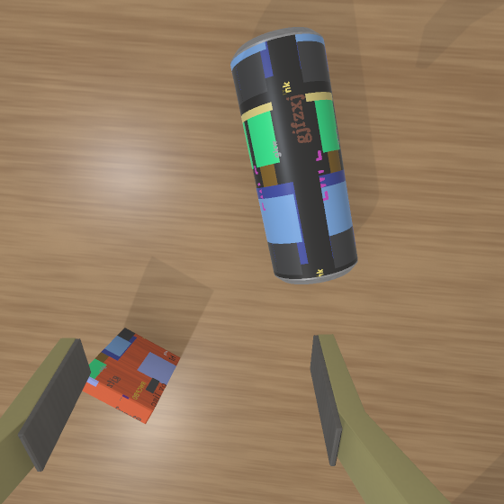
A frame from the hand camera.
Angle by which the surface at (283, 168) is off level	19°
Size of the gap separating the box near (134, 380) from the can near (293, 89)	11 cm
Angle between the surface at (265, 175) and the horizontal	46°
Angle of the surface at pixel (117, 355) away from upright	0°
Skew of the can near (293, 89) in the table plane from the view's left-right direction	78°
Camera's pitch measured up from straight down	14°
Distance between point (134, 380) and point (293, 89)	20 cm
